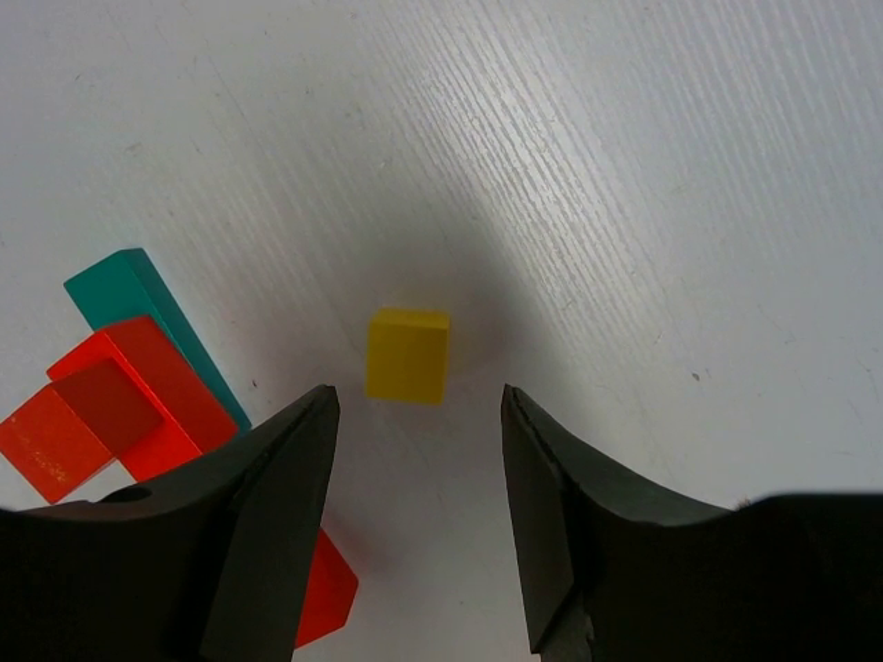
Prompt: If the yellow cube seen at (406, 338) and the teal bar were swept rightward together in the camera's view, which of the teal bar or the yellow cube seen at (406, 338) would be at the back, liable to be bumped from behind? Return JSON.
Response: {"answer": "the teal bar"}

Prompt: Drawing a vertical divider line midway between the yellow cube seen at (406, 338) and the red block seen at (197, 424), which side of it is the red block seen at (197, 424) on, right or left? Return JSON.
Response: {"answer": "left"}

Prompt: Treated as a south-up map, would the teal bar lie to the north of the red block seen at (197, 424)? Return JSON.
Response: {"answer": "no"}

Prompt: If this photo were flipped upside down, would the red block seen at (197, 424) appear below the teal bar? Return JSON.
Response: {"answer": "no"}

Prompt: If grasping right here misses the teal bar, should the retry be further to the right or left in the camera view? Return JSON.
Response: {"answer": "left"}

